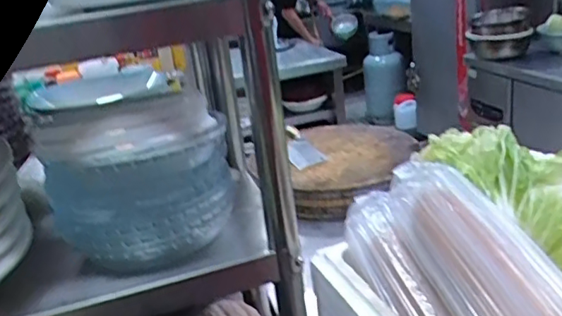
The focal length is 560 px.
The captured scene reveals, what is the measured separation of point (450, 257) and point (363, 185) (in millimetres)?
823

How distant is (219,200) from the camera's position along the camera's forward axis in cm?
67.3

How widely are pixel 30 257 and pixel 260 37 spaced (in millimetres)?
425

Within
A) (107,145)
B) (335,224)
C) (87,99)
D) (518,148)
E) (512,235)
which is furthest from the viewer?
(335,224)

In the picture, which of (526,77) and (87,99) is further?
(526,77)

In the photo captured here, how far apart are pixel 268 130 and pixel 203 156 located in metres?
0.082

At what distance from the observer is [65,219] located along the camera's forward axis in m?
0.621

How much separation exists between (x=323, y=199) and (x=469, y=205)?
833mm

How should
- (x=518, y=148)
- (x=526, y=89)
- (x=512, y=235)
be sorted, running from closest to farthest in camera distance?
(x=512, y=235), (x=518, y=148), (x=526, y=89)

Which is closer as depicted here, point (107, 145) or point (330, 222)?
point (107, 145)

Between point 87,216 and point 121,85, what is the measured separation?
1.458 ft

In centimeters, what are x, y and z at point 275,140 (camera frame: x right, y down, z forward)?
(-0.6, -2.0, 61.4)

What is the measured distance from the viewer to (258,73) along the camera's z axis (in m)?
0.581

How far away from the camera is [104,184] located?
0.584 m

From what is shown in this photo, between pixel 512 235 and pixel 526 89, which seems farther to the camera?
pixel 526 89

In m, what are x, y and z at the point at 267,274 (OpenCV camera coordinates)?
(-0.017, 0.141, 0.675)

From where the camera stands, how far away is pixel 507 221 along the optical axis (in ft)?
1.778

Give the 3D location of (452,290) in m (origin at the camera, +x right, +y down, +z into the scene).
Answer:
(0.163, 0.126, 0.531)

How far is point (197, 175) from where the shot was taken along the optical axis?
0.644 m

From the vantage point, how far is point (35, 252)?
723 millimetres

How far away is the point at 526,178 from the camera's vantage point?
0.604m

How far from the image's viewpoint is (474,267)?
1.657 feet

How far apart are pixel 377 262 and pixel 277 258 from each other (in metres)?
0.116
